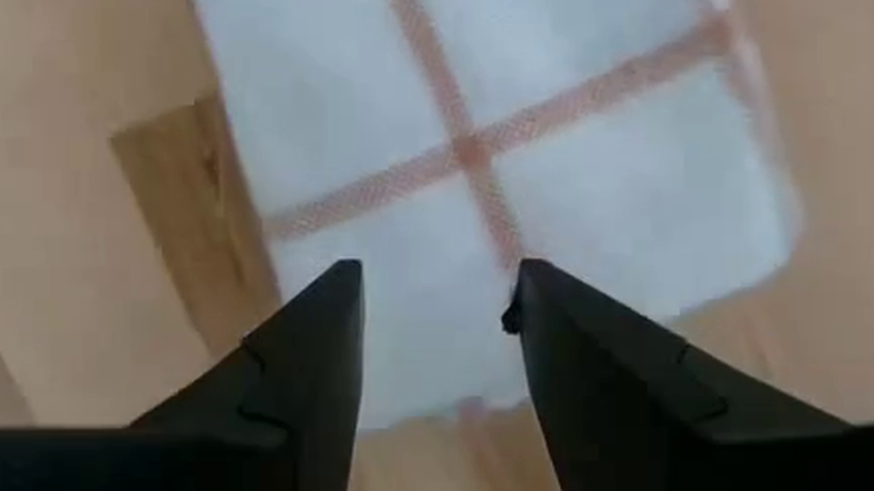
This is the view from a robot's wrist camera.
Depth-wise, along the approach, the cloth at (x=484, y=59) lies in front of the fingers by 4.6 cm.
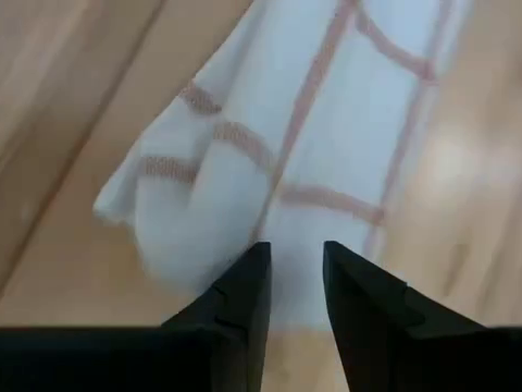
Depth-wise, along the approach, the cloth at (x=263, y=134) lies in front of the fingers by 4.1 cm.
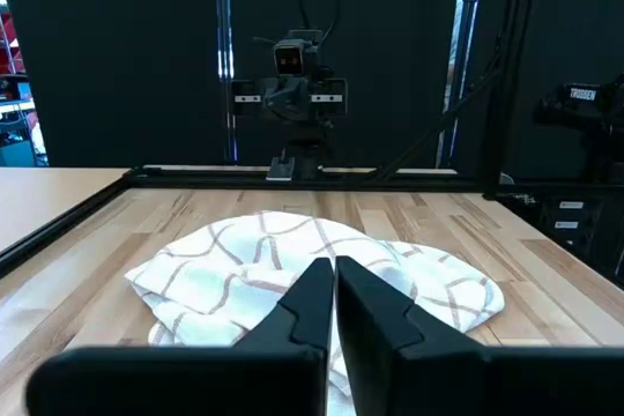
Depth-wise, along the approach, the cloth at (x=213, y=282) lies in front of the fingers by 23.4 cm.
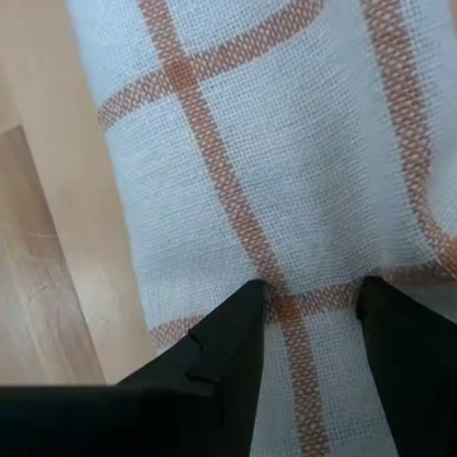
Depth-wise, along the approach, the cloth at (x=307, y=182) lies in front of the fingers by 1.1 cm.
